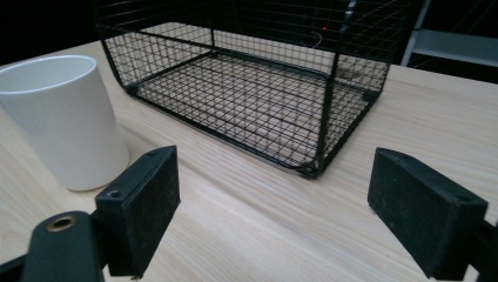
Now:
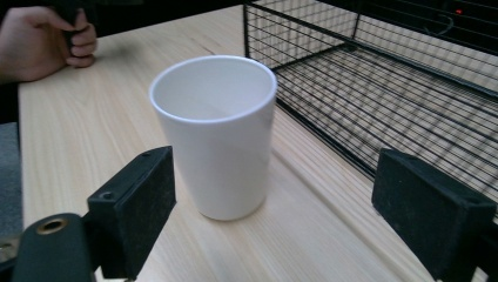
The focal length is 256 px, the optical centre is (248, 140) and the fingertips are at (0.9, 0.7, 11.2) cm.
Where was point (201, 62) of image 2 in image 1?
[28, 66]
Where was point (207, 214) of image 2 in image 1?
[73, 188]
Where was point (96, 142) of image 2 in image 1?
out of view
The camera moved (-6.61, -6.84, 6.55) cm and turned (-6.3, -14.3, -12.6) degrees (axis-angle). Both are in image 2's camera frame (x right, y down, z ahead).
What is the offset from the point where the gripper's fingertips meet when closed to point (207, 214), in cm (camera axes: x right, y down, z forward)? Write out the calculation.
In image 1: (73, 188)
Lens distortion: small
With the camera's turn undone = (73, 188) rotated by (6.3, 14.3, 12.6) degrees = (153, 128)
Parallax in y = 128 - 214 = -86 px
Pixels from centre = 128 - 140 = -12 px
Depth = (focal length × move down - pixels from centre × move ahead) / parallax = (256 × (-6.84) - (-12) × 6.55) / (-86) = (-1751.04 - (-78.6)) / (-86) = -1672.44 / (-86) = 19.4 cm
Right of the camera = (x - centre x) × depth / focal length = (207 - 248) × 19.4 / 256 = -3.1 cm
Down from the camera = (y - centre y) × depth / focal length = (214 - 140) × 19.4 / 256 = 5.6 cm
From the fingertips = (right, down, depth) - fingertips = (-3.1, 5.6, 19.4) - (0.9, 0.7, 11.2) = (-4.0, 4.9, 8.2) cm
Would closing now pinch that exact spot? no
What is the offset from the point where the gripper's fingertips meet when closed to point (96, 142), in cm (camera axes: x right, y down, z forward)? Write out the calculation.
In image 1: out of view, so can't triangulate
Depth by eye ≈ 26.5 cm
Right of the camera = (x - centre x) × depth / focal length = (96 - 248) × 26.5 / 256 = -15.7 cm
Down from the camera = (y - centre y) × depth / focal length = (142 - 140) × 26.5 / 256 = 0.2 cm
From the fingertips = (right, down, depth) - fingertips = (-15.7, 0.2, 26.5) - (0.9, 0.7, 11.2) = (-16.6, -0.5, 15.3) cm
Would closing now pinch that exact spot? no
